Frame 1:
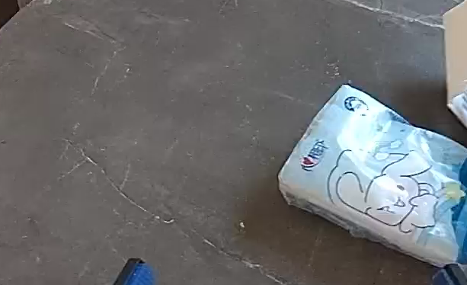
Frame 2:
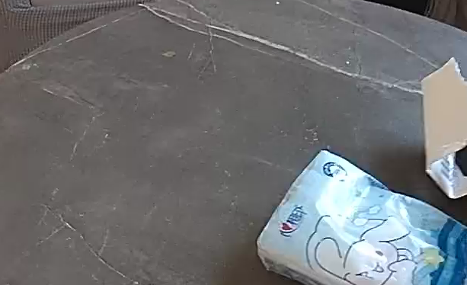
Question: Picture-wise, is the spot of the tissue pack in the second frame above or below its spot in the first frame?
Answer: below

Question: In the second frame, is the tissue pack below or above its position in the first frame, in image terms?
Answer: below

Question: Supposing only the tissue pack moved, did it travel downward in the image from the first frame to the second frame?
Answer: yes

